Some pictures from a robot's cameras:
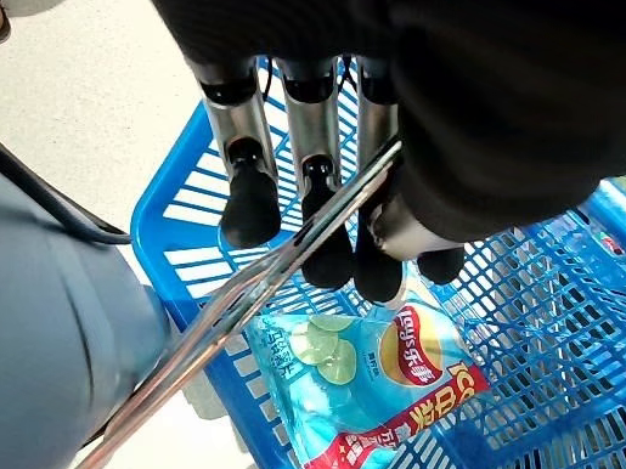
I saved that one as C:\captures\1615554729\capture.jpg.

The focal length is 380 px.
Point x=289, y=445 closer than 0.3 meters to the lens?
Yes
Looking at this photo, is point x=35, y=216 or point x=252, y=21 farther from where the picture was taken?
Point x=35, y=216
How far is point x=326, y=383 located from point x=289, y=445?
0.05 meters
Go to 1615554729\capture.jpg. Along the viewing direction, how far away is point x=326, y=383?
0.25 meters
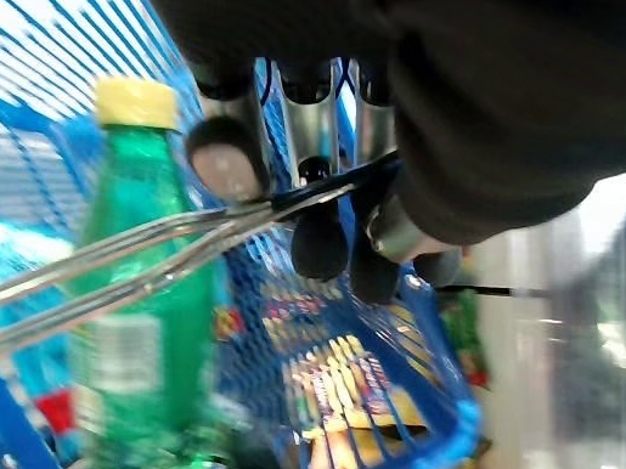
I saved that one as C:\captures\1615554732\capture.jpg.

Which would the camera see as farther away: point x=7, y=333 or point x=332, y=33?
Point x=7, y=333
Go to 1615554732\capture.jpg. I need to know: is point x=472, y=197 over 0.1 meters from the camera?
No
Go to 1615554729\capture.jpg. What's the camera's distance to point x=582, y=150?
0.06 meters
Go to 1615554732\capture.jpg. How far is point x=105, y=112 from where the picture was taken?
0.15 meters
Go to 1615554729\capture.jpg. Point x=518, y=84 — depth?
0.05 meters
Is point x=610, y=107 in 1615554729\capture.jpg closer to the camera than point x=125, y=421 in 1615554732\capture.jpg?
Yes
